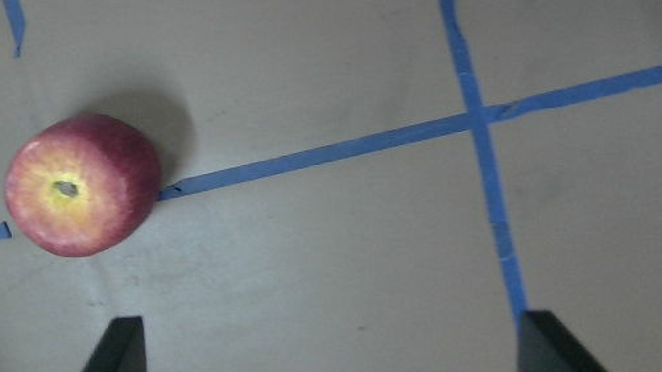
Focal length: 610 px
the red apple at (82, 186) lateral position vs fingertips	4 inches left.
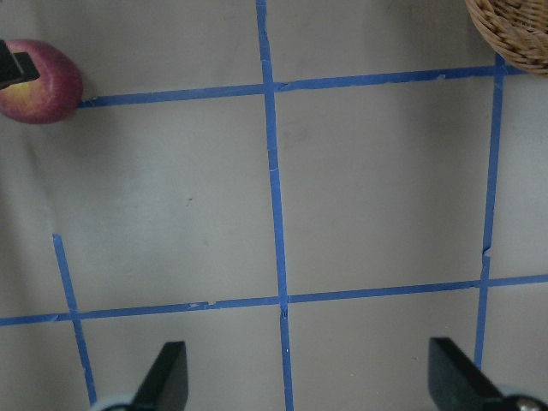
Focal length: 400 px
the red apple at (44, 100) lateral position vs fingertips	8 inches left.
